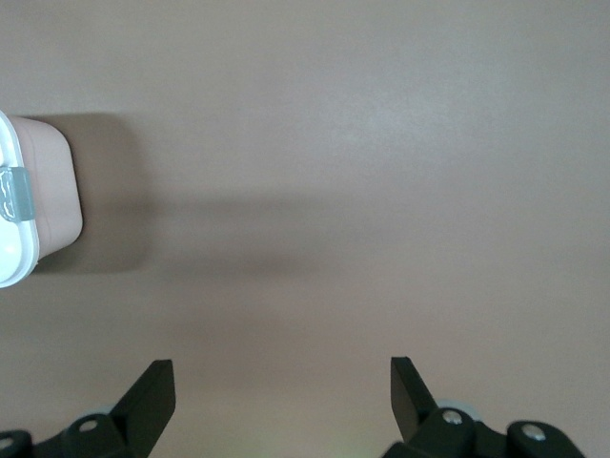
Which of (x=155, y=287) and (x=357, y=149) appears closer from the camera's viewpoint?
(x=357, y=149)

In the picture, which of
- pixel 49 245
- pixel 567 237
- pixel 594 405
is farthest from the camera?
pixel 594 405

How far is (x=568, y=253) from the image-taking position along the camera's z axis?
56.3cm

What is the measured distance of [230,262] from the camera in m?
0.60

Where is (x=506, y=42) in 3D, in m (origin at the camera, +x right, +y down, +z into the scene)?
(0.277, -0.262, 0.508)

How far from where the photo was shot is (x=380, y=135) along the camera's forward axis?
1.788 feet

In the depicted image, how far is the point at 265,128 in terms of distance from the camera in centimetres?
55.3

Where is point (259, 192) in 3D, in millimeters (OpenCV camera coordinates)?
(-74, -59, 574)

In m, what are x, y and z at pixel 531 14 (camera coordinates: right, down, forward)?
(0.306, -0.294, 0.499)

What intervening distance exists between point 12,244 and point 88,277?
182 mm

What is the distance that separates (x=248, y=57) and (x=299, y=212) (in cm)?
23.9

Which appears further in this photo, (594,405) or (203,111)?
(594,405)

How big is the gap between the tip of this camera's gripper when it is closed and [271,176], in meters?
0.43

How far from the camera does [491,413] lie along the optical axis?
62.8cm

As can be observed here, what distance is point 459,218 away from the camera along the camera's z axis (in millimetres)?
563

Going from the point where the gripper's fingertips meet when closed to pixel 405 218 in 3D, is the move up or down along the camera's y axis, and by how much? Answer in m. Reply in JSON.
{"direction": "up", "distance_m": 0.079}

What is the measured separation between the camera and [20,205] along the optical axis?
44.1 centimetres

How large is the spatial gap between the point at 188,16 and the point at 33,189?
0.32 metres

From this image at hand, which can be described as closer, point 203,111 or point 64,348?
point 203,111

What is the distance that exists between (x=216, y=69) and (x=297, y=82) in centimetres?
12.1

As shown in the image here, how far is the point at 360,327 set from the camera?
2.002ft

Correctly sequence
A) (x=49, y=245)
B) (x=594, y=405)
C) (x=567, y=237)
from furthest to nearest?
(x=594, y=405)
(x=567, y=237)
(x=49, y=245)

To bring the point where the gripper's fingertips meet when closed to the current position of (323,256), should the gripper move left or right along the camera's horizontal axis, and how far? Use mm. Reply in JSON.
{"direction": "right", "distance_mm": 37}

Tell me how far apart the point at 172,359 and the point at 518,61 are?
71.8 centimetres

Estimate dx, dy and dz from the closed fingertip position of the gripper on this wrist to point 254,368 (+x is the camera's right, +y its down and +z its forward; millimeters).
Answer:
(-80, 180, 475)

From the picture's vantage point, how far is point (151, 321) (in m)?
0.63

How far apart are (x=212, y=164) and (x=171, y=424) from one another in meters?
0.48
